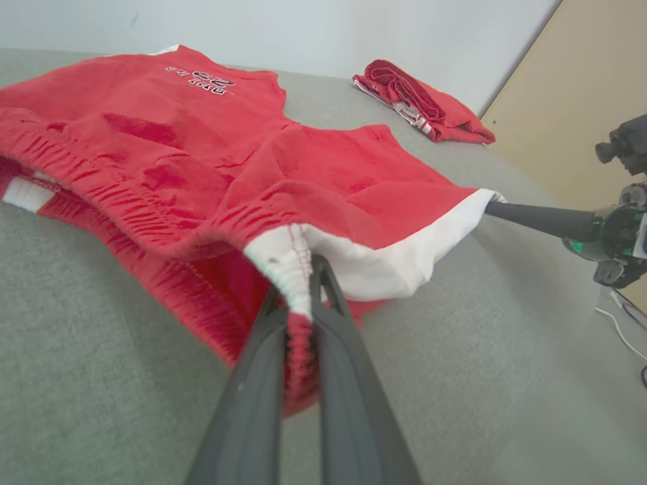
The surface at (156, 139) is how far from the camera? approximately 0.206 meters
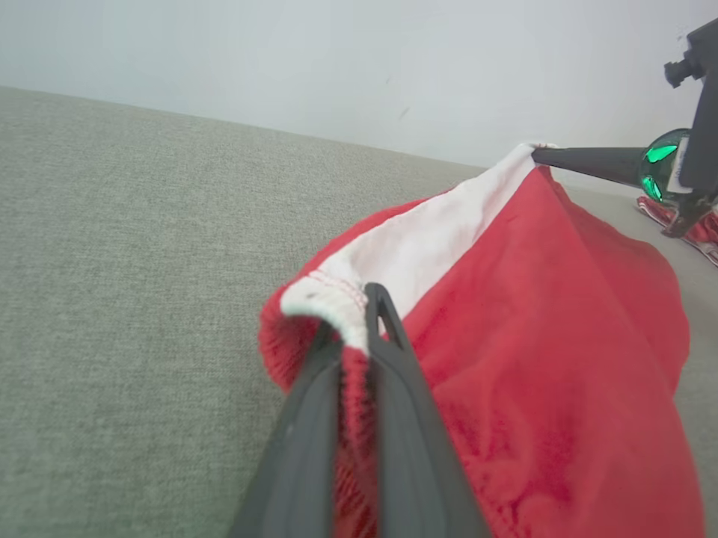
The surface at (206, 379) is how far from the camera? approximately 0.129 meters
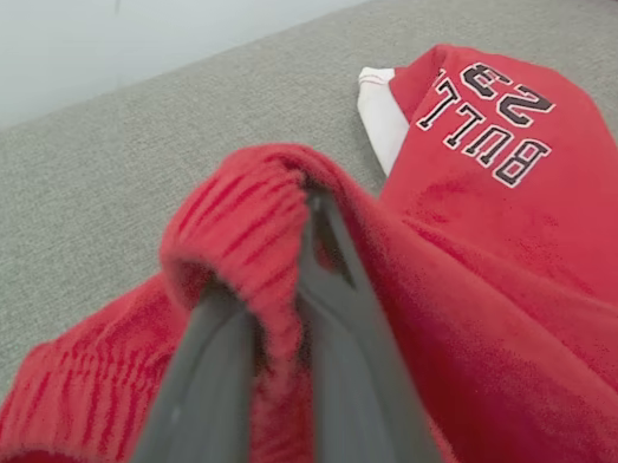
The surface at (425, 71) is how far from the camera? approximately 0.254 meters
